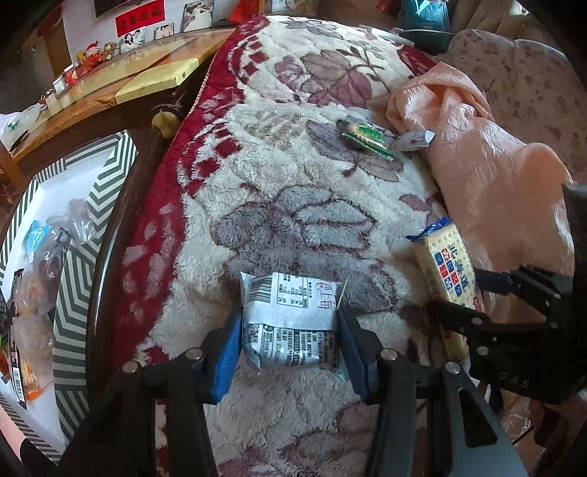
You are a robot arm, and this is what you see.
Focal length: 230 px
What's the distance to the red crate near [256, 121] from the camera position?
Red crate not found
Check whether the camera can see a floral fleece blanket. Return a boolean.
True
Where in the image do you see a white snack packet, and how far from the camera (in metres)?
[292, 316], 0.111 m
